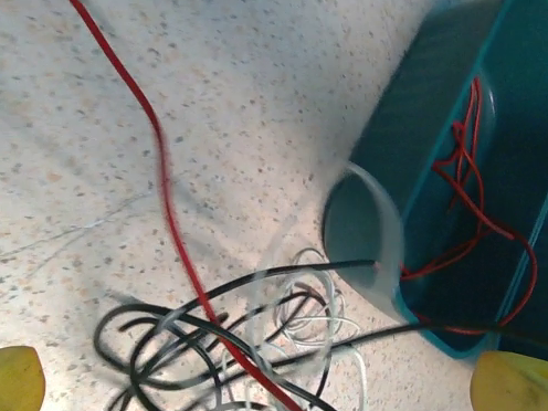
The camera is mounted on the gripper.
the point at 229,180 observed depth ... 234 millimetres
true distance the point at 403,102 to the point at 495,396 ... 226 millimetres
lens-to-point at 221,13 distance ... 217 millimetres
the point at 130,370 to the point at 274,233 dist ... 110 millimetres
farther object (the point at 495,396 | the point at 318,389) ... the point at 318,389
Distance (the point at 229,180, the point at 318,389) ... 172 millimetres
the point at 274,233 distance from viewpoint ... 260 millimetres
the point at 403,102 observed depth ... 283 millimetres
